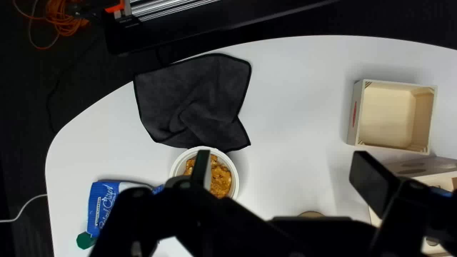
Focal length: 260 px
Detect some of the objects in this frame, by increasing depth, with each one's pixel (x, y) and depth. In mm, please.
wooden box: [441, 172], 464 mm
wooden box: [394, 115], 555 mm
white bowl: [178, 168], 578 mm
black cloth: [198, 101], 584 mm
orange cable: [65, 25], 1447 mm

